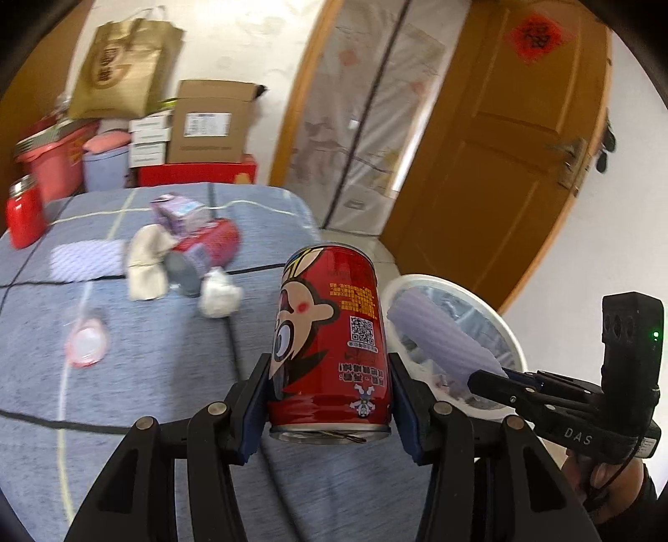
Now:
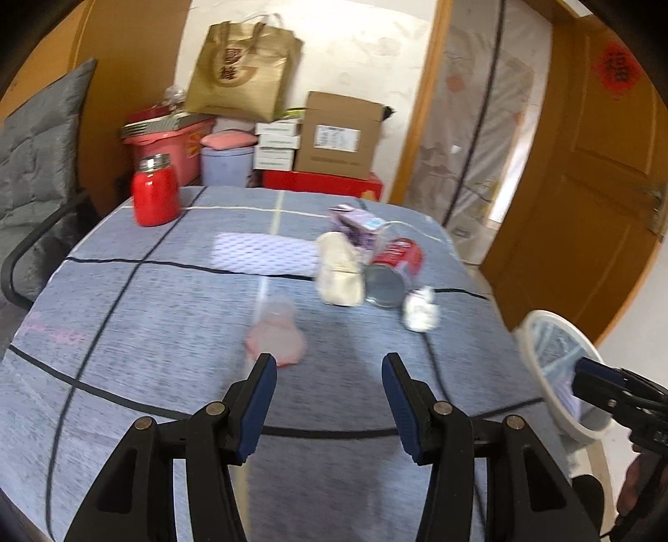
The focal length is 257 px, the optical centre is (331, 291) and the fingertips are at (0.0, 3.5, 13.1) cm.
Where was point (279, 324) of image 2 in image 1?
[91, 327]
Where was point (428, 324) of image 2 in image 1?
[224, 308]
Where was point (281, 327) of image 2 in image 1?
[92, 329]
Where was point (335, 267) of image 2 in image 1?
[133, 261]
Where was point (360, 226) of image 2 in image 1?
[172, 214]
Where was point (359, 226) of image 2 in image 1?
[171, 214]
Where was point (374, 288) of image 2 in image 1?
[176, 277]
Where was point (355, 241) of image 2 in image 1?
[173, 230]
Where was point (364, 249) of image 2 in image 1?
[180, 236]
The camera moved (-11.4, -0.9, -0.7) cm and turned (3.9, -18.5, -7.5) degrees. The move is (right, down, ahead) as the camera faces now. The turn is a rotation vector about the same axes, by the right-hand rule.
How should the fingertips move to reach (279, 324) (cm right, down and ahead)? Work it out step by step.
Same point in image 1: (91, 327)
Lens distortion: too large to triangulate
Depth ≈ 21.8 cm
Right of the camera = (x − centre x) × depth ÷ focal length = (279 − 331) × 21.8 ÷ 257 = -4.4 cm
Down from the camera = (y − centre y) × depth ÷ focal length = (324 − 291) × 21.8 ÷ 257 = 2.8 cm
From the fingertips = (right, down, depth) − fingertips = (-4.4, 2.8, 21.8) − (0.0, 3.5, 13.1) = (-4.4, -0.7, 8.7) cm
Between the fingers? no
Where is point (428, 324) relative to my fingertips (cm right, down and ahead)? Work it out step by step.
Same point in image 1: (224, 308)
Lens distortion: too large to triangulate
Depth ≈ 23.3 cm
Right of the camera ≈ 9.3 cm
Down from the camera ≈ 3.2 cm
From the fingertips = (right, down, depth) − fingertips = (9.3, 3.2, 23.3) − (0.0, 3.5, 13.1) = (9.3, -0.3, 10.2) cm
Between the fingers? no
